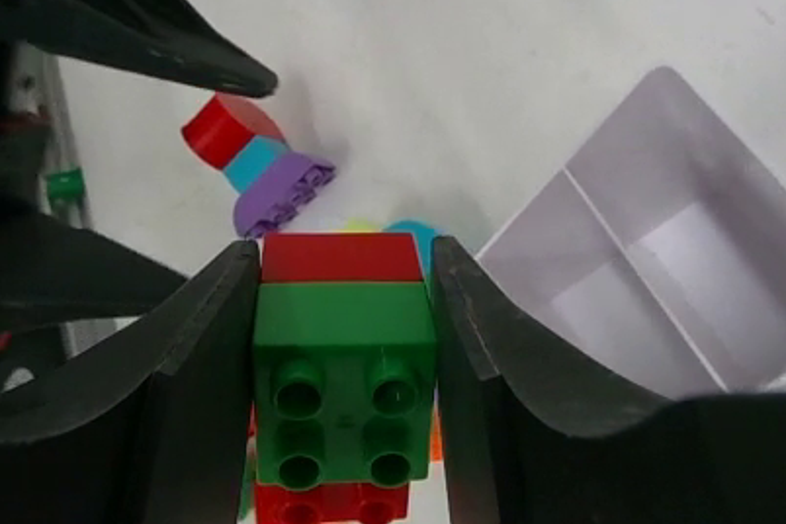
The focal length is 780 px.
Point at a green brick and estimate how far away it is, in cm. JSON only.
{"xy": [343, 350], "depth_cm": 12.9}
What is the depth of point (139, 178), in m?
0.551
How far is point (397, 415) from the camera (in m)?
0.130
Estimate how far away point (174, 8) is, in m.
0.248
